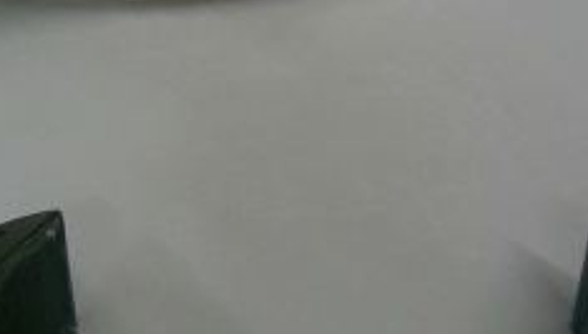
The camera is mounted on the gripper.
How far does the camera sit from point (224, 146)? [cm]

11.7

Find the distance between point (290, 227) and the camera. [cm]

10.8

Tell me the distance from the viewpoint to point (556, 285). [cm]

10.3

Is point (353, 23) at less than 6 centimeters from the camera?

No

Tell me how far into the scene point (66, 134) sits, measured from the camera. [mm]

119

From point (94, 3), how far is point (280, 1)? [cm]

4.7

